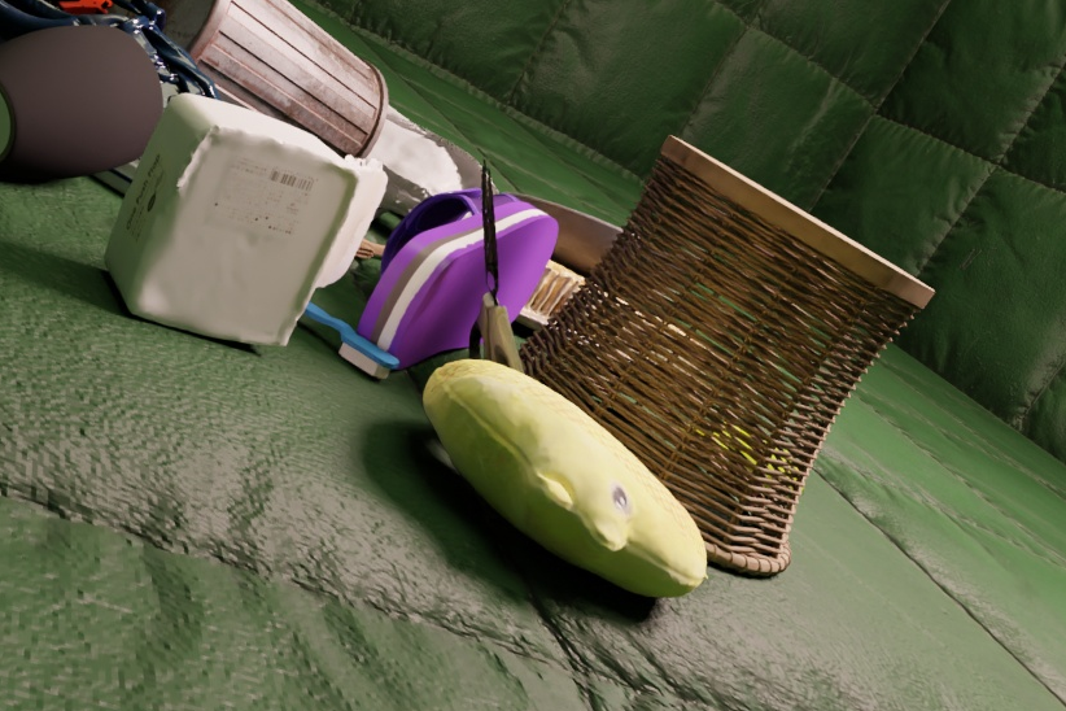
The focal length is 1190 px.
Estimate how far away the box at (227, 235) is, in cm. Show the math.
Opposite edges: (129, 186), (343, 275)
Physical span across the line of sight: about 12.1 cm
Span in pixels = sqrt((343 - 129)^2 + (275 - 186)^2) = 232 px
Distance = focal length * physical span / span in pixels = 1190 * 12.1 / 232 = 62.1 cm
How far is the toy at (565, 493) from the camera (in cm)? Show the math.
Opposite edges: (433, 371), (693, 589)
Physical span across the line of sight: about 16.8 cm
Span in pixels = sqrt((693 - 433)^2 + (589 - 371)^2) = 339 px
Distance = focal length * physical span / span in pixels = 1190 * 16.8 / 339 = 59.0 cm
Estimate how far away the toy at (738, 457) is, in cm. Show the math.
Opposite edges: (677, 460), (810, 469)
Physical span across the line of sight: about 10.2 cm
Span in pixels = sqrt((810 - 677)^2 + (469 - 460)^2) = 133 px
Distance = focal length * physical span / span in pixels = 1190 * 10.2 / 133 = 91.3 cm
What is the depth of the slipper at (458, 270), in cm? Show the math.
Opposite edges: (497, 194), (408, 369)
Physical span across the line of sight: about 13.3 cm
Span in pixels = sqrt((497 - 408)^2 + (369 - 194)^2) = 196 px
Distance = focal length * physical span / span in pixels = 1190 * 13.3 / 196 = 80.8 cm
